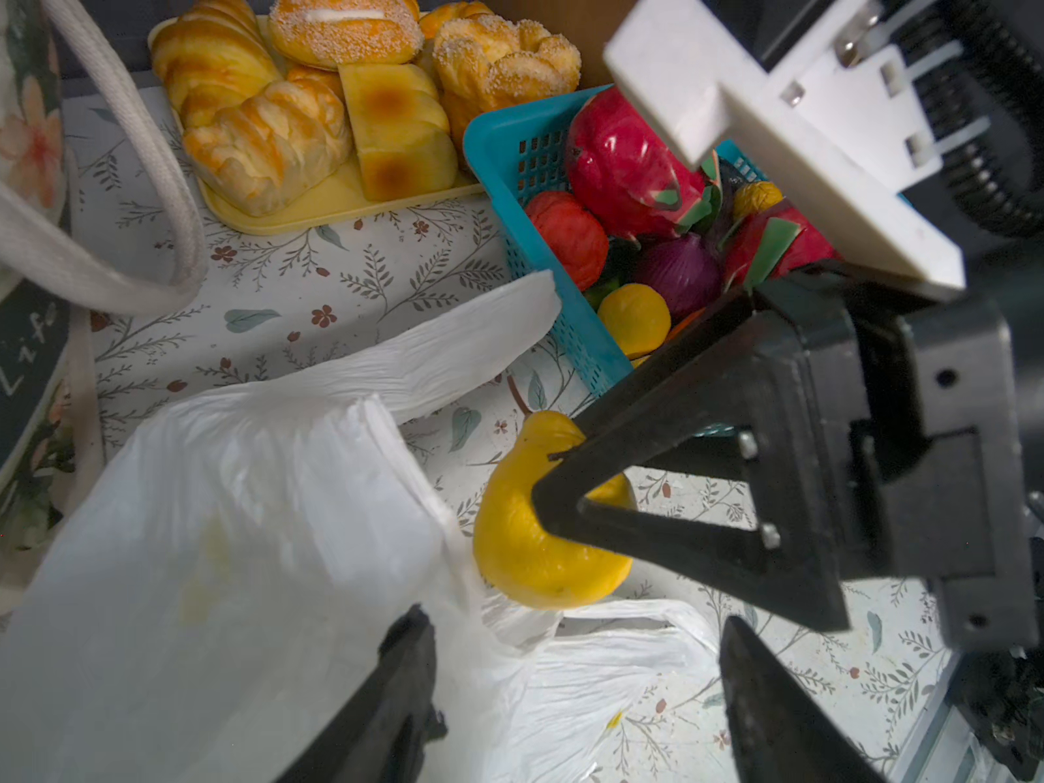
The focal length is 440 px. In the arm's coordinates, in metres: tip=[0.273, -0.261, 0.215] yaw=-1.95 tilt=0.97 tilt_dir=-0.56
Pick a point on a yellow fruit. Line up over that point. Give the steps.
Yellow fruit: at (551, 572)
Spot straight below the gripper: (484, 639)
Error right in the picture ≈ 0.003 m
Error up in the picture ≈ 0.017 m
Picture right, in the arm's axes = (cos(yaw), sin(yaw)) = (cos(-1.95), sin(-1.95)) = (-0.370, -0.929)
Picture up, in the arm's axes = (-sin(yaw), cos(yaw)) = (0.929, -0.370)
Move = error right × picture right + error up × picture up = 0.003 × (-0.370, -0.929) + 0.017 × (0.929, -0.370) = (0.015, -0.009) m
Goal = tip + move = (0.273, -0.261) + (0.015, -0.009) = (0.288, -0.270) m
Distance to move = √(0.015² + (-0.009)²) = 0.017 m
Lined up already (within 0.02 m)? 0.017 < 0.02, so yes
